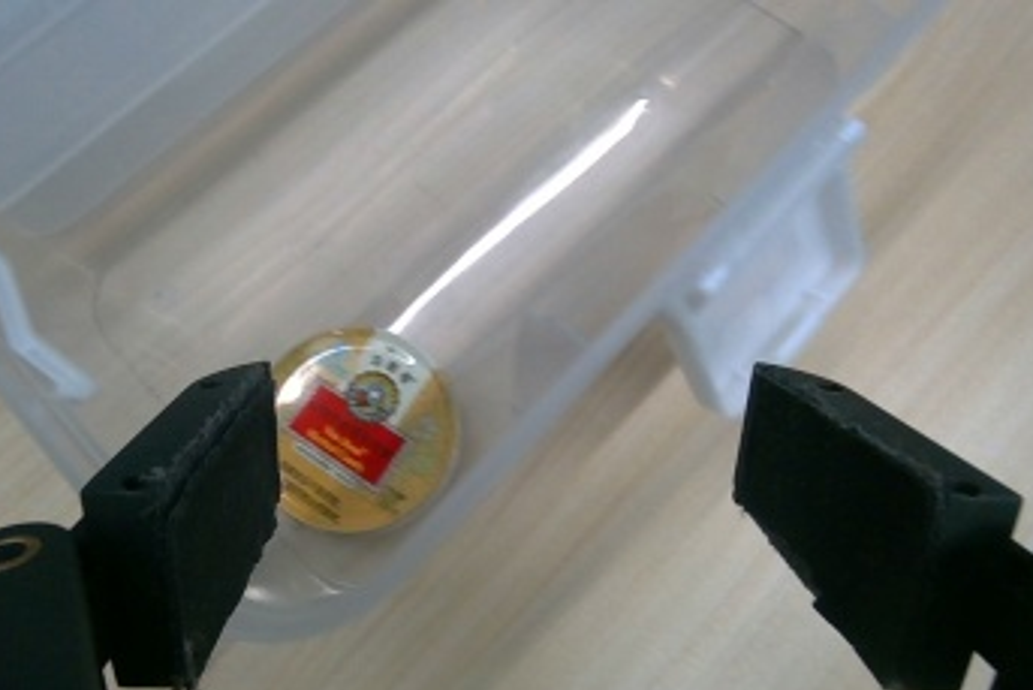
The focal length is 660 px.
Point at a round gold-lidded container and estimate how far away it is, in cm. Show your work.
Position in the image: (368, 429)
Edges: (364, 328), (373, 527)
Span in the image = √((373 - 364)² + (527 - 328)²) = 199 px
Real span ≈ 6.7 cm
Distance = focal length × real span / span in the image = 660 × 6.7 / 199 = 22.2 cm
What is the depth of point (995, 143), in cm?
26.7
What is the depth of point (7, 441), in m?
0.249
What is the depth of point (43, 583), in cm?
5.9
